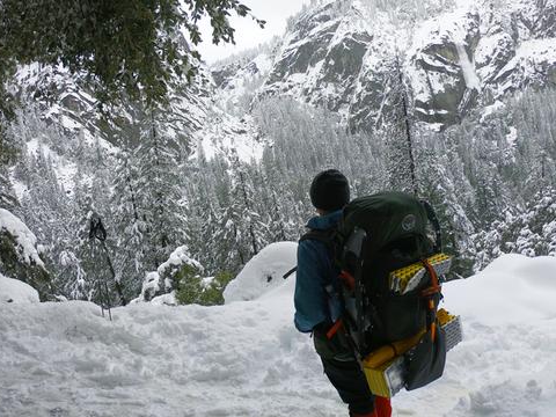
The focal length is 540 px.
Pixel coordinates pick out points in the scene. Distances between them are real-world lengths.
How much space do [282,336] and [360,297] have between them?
3.79m

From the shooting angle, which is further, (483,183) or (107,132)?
(483,183)

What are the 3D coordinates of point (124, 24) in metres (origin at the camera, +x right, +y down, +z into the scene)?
(-1.33, -1.59, 4.71)

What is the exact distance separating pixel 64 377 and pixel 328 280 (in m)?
3.80

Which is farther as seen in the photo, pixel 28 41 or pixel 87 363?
pixel 87 363

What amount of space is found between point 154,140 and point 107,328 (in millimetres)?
21126

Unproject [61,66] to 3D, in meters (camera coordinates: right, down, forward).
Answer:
(-2.21, -1.45, 5.56)

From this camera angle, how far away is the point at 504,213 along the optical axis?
5353 centimetres

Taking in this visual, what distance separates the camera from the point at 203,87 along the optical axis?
5.84 meters

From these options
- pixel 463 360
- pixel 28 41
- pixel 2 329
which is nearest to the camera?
pixel 28 41

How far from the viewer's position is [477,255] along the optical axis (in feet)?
116

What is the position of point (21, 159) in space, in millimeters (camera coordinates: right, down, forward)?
(-4510, -865, 9567)

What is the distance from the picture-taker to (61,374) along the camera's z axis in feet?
19.7

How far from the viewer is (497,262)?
29.3 ft

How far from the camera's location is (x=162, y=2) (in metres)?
4.91

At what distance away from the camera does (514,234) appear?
1428 inches

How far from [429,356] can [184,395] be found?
9.98ft

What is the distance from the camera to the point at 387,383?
3.25 metres

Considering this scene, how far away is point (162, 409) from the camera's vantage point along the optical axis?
5181 mm

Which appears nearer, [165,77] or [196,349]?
[165,77]

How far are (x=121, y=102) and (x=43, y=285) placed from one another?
981 centimetres

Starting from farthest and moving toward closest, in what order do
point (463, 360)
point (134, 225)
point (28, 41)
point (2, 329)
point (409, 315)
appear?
point (134, 225), point (2, 329), point (463, 360), point (28, 41), point (409, 315)

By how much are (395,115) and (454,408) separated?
80.1ft
